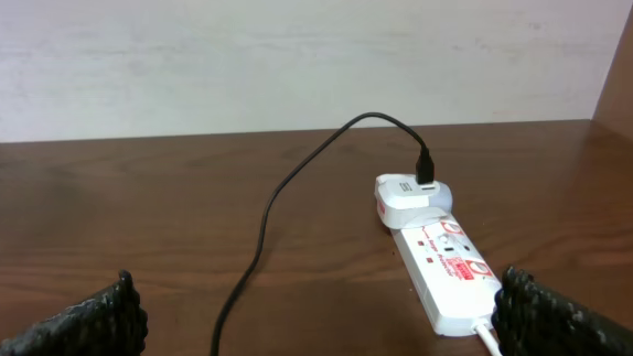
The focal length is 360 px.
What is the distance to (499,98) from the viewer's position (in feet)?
2.056

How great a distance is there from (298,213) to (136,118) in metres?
0.355

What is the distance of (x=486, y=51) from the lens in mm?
583

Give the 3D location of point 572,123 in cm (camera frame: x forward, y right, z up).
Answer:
(63.5, 45.5, 9.6)

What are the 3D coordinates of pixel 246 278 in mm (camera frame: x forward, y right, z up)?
(323, -64, -91)

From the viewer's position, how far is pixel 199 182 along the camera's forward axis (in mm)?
474

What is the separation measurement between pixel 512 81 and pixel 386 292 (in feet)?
1.598

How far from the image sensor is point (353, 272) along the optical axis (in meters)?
0.330

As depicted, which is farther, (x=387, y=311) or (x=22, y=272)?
(x=22, y=272)

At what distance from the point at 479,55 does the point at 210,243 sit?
50.9 centimetres

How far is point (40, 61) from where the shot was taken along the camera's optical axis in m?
0.529

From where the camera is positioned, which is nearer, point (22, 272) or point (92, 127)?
point (22, 272)

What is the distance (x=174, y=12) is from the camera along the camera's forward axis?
51.5 cm

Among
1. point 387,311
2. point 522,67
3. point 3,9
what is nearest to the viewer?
point 387,311

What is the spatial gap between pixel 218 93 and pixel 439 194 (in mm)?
393

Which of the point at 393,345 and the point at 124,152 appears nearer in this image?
the point at 393,345

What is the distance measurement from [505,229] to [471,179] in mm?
105

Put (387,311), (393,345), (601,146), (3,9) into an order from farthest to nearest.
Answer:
(601,146), (3,9), (387,311), (393,345)

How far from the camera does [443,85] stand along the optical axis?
1.990 feet

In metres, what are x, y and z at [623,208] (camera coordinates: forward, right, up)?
(0.416, 0.358, -0.036)

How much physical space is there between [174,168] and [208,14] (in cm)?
22.9

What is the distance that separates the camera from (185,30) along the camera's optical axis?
1.733 feet

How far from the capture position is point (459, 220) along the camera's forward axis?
39.9cm
